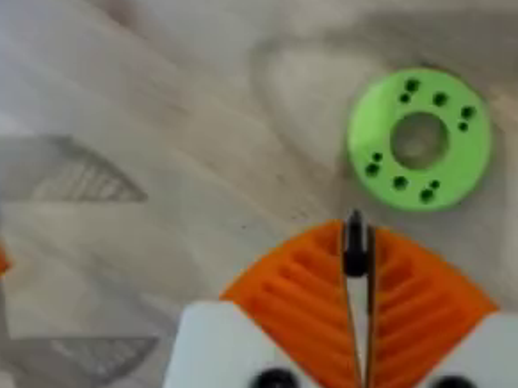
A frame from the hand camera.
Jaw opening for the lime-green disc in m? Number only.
0.089

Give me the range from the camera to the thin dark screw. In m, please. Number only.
0.182

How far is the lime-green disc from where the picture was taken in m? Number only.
0.418

